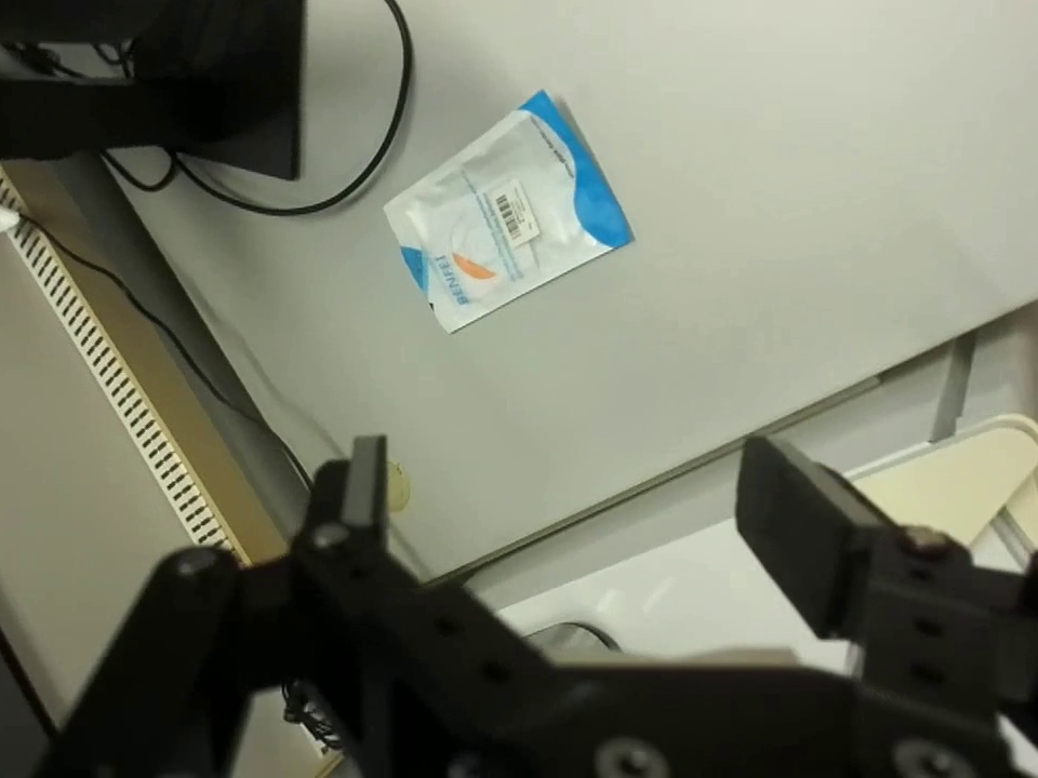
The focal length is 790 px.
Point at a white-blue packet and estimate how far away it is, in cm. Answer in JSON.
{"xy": [507, 217], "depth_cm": 68.2}
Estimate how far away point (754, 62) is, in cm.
54.1
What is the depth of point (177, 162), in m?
0.919
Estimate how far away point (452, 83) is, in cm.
68.3
